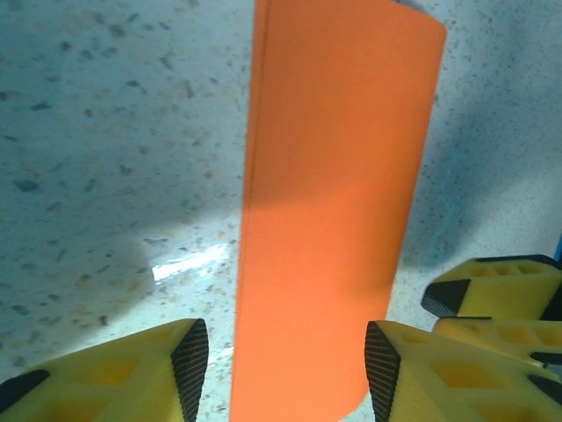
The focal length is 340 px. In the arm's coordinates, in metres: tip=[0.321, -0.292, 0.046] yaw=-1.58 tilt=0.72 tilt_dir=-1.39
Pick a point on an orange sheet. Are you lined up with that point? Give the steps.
Orange sheet: at (344, 69)
Spot straight below the gripper: (220, 283)
Error right in the image ≈ 0.056 m
Error up in the image ≈ 0.071 m
Image right, in the arm's axes = (cos(yaw), sin(yaw)) = (cos(-1.58), sin(-1.58)) = (-0.009, -1.000)
Image up, in the arm's axes = (-sin(yaw), cos(yaw)) = (1.000, -0.009)
Move = error right * image right + error up * image up = 0.056 * (-0.009, -1.000) + 0.071 * (1.000, -0.009) = (0.070, -0.057) m
New position = tip + move = (0.321, -0.292) + (0.070, -0.057) = (0.391, -0.349) m
Distance to move = sqrt(0.070^2 + (-0.057)^2) = 0.090 m
Lined up (within 0.02 m)? 0.090 >= 0.02, so no
